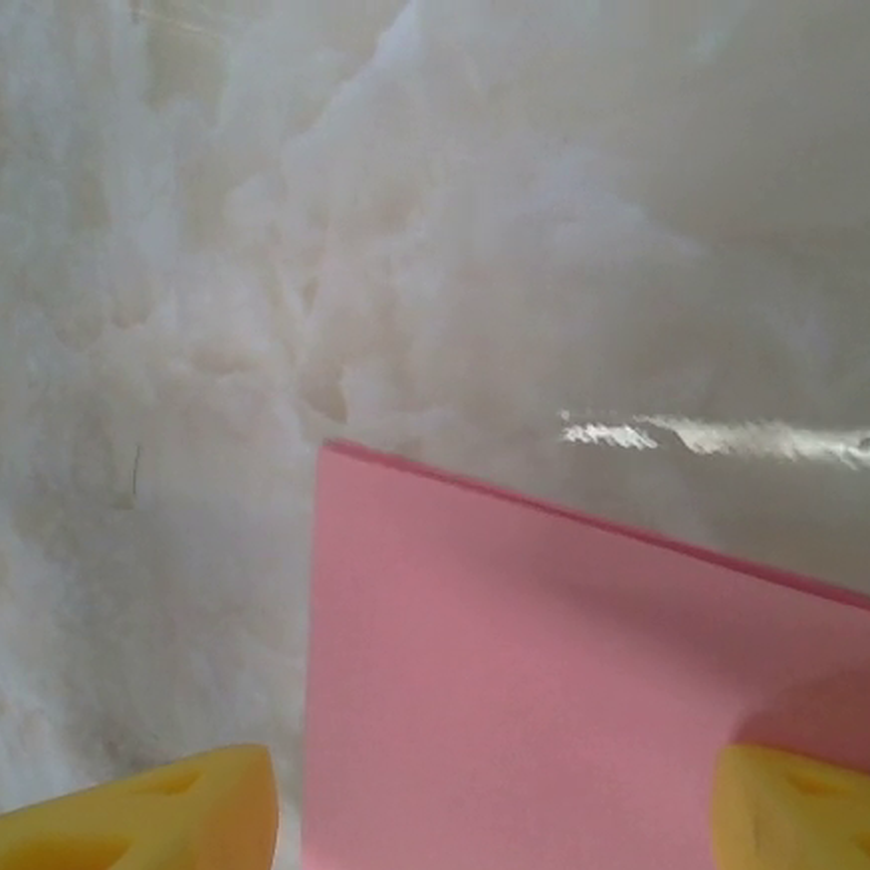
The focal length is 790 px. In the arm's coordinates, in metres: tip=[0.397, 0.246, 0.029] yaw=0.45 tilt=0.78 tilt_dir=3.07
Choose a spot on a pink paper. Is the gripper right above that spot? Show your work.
Pink paper: pixel (536, 675)
Where the gripper would land: (584, 733)
Offset right in the image ≈ -0.008 m
Offset up in the image ≈ 0.006 m
Image right, in the arm's axes = (cos(yaw), sin(yaw)) = (cos(0.45), sin(0.45)) = (0.900, 0.435)
Image up, in the arm's axes = (-sin(yaw), cos(yaw)) = (-0.435, 0.900)
Move = offset right · image right + offset up · image up = -0.008 · (0.900, 0.435) + 0.006 · (-0.435, 0.900) = (-0.010, 0.002) m
Target = tip + move = (0.397, 0.246) + (-0.010, 0.002) = (0.387, 0.248) m
Distance to move = √((-0.010)² + 0.002²) = 0.010 m
Lined up (within 0.02 m)? 0.010 < 0.02, so yes
